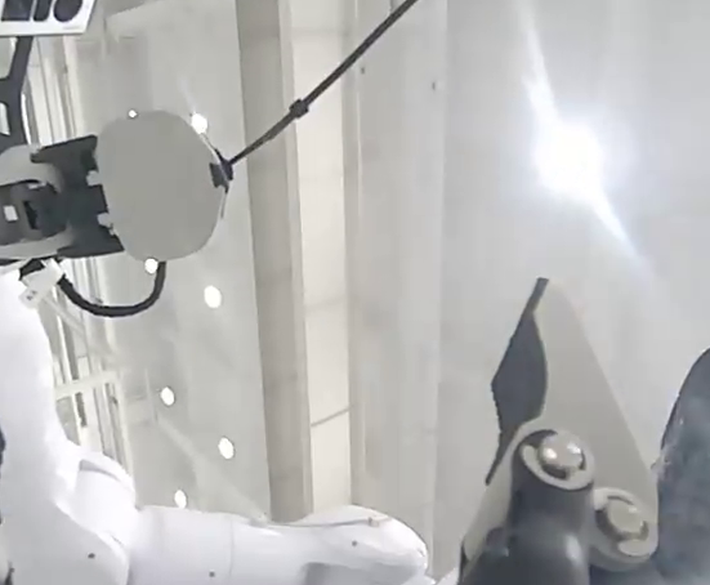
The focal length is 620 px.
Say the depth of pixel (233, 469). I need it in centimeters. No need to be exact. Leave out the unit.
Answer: 615
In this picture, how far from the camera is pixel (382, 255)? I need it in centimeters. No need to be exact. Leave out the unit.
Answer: 491
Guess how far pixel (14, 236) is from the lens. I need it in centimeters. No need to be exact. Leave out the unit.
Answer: 24
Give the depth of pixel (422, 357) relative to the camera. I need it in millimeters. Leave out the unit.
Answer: 4858
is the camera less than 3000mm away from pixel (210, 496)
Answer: Nope.
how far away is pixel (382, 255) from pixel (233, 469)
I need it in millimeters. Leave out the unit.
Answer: 2783
